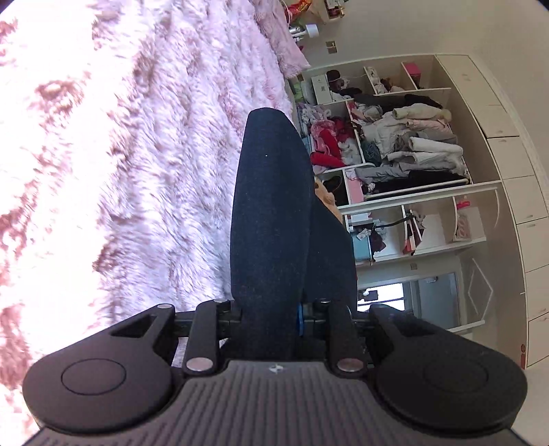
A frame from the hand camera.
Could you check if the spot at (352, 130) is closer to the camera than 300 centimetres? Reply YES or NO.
YES
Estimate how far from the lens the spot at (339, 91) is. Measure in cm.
239.3
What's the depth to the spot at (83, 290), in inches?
3.5
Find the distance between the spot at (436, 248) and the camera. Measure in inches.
83.7
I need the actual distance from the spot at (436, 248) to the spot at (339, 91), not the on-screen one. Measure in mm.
1876
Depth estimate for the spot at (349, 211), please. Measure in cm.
202.9
